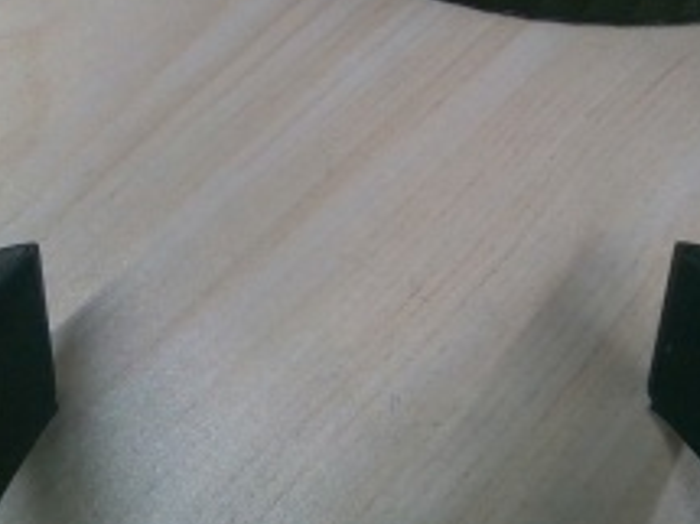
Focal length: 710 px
Tell me the distance from the viewpoint to pixel (590, 235). Give it in cm. 12.2 cm
What's the z-distance of pixel (548, 154) from the camera, in cm? 12.8 cm
I'd like the distance from the camera to pixel (154, 60). Give it in cm. 12.9 cm
